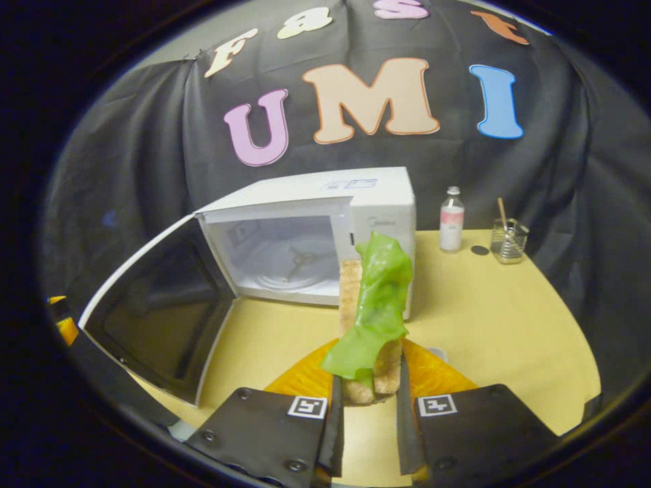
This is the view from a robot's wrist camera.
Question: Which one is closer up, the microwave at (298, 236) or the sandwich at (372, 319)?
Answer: The sandwich.

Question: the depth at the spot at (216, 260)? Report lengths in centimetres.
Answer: Around 43.2cm.

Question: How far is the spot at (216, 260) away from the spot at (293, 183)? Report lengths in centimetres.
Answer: Around 26.1cm.

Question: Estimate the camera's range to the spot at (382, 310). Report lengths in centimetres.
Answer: Around 10.7cm.

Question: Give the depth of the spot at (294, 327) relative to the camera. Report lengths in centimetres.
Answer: Around 41.2cm.

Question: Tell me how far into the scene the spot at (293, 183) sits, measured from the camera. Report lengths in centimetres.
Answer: Around 48.8cm.

